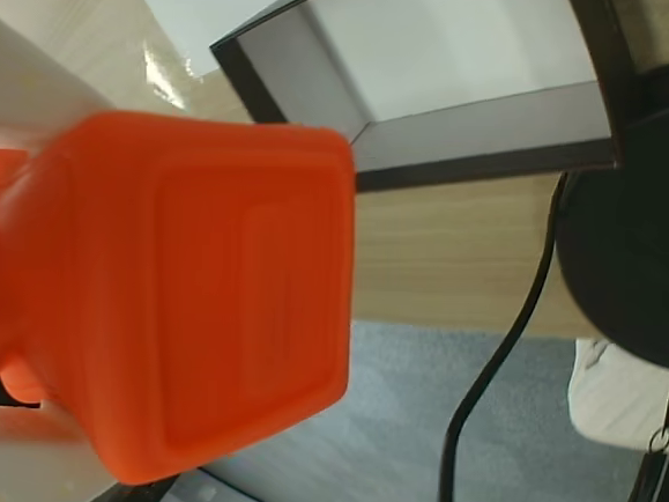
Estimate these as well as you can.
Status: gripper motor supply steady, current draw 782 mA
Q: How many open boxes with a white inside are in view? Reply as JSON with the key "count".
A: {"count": 1}
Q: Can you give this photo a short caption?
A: Orange object above a cluttered tabletop
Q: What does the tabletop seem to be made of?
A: It seems to be made of light-coloured wood or a wood-look laminate.
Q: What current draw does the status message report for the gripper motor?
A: The status message reports a current draw of 782 mA.
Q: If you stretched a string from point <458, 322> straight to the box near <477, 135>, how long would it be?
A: 18.7 cm.
